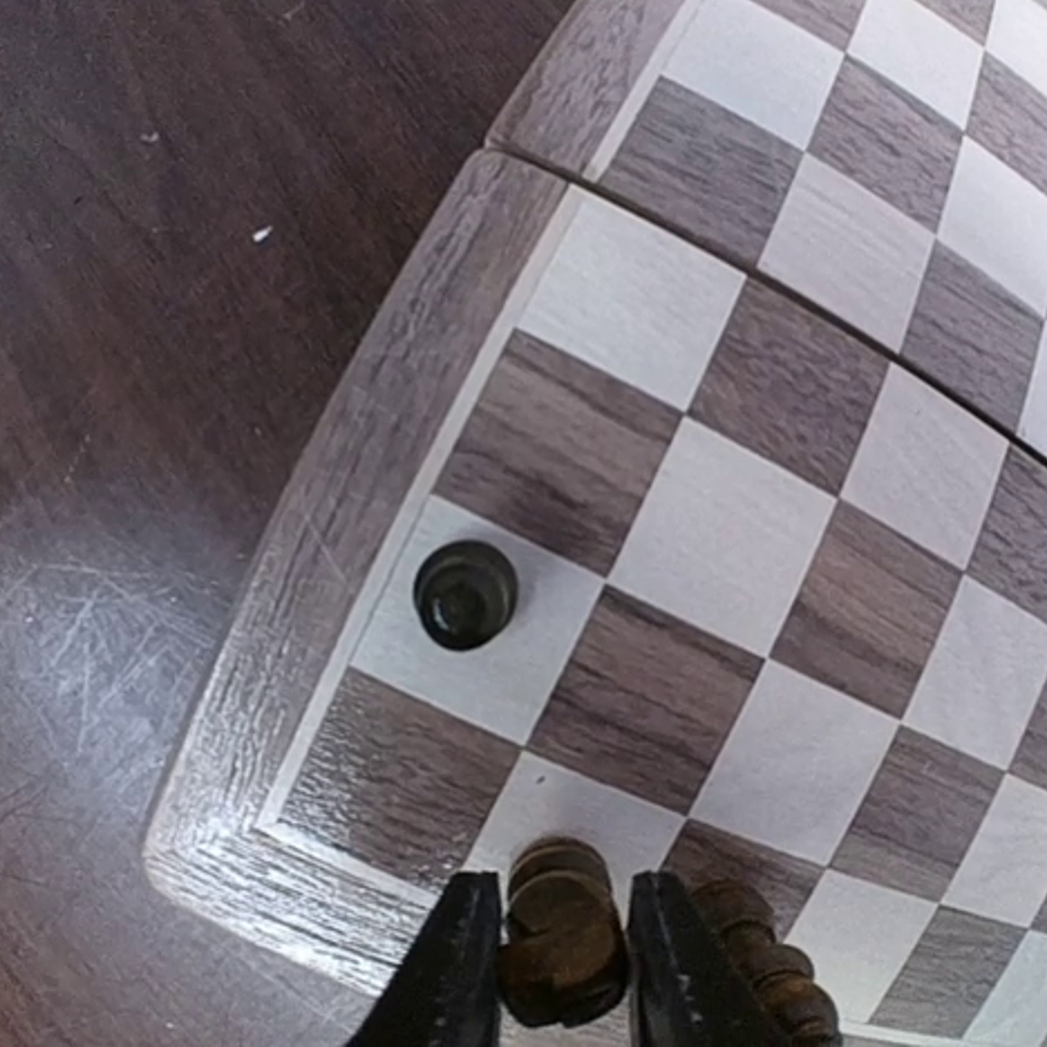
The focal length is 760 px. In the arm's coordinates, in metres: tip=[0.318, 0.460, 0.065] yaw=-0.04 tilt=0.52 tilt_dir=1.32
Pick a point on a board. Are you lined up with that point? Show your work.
Board: pixel (844, 488)
Spot straight below the gripper: (564, 910)
Gap right in the picture ≈ 0.053 m
Gap up in the picture ≈ 0.059 m
Picture right, in the arm's axes = (cos(yaw), sin(yaw)) = (cos(-0.04), sin(-0.04)) = (0.999, -0.040)
Picture up, in the arm's axes = (-sin(yaw), cos(yaw)) = (0.040, 0.999)
Move = gap right × picture right + gap up × picture up = 0.053 × (0.999, -0.040) + 0.059 × (0.040, 0.999) = (0.055, 0.057) m
New position = tip + move = (0.318, 0.460) + (0.055, 0.057) = (0.373, 0.517) m
Length of the move = √(0.055² + 0.057²) = 0.079 m
Lined up (within 0.02 m)? 0.079 ≥ 0.02, so no
